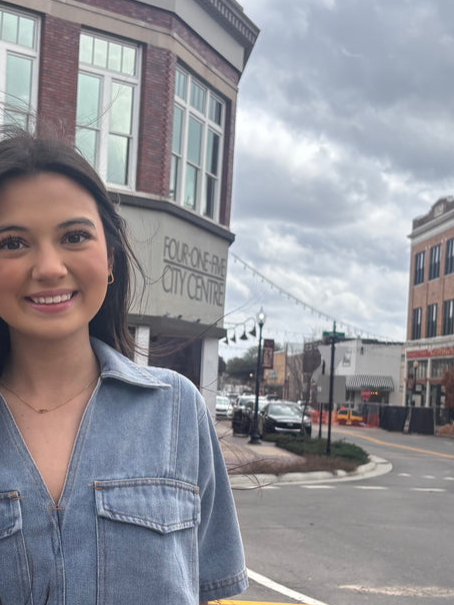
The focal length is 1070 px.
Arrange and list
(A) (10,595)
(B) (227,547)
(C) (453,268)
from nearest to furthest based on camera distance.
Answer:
(A) (10,595)
(B) (227,547)
(C) (453,268)

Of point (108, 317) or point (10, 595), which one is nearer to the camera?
point (10, 595)

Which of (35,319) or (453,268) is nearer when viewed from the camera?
(35,319)

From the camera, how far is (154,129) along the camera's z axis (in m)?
22.4

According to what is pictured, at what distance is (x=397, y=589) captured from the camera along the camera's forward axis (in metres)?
9.37

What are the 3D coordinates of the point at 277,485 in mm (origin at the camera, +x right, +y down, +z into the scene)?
(979, 3568, 20779)

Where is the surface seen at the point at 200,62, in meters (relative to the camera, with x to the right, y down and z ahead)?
(-0.60, -5.30, 24.18)

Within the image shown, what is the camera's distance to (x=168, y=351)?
265 centimetres

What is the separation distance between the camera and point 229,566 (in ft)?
6.22

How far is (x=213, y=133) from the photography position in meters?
25.2

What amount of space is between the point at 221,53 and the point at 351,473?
10307 millimetres

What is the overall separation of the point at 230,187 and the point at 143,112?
414 centimetres

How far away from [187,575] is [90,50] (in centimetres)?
2092

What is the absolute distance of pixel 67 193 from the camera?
1818 millimetres

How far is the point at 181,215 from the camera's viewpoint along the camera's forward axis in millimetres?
23017

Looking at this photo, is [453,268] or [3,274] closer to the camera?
[3,274]

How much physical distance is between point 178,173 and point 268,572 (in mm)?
14561

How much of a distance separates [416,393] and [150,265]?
53.7 metres

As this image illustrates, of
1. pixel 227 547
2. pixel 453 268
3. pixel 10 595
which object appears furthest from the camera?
pixel 453 268

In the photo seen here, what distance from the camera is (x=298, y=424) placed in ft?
130

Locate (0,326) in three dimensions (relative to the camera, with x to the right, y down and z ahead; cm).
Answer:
(-40, 4, 186)

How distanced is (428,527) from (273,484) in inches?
265

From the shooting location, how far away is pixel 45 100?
20884 mm
